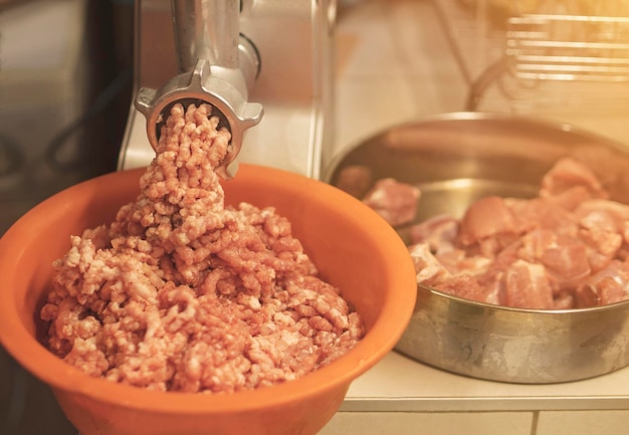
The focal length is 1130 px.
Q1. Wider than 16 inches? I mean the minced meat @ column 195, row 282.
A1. no

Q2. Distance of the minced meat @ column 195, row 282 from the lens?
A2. 72.6 centimeters

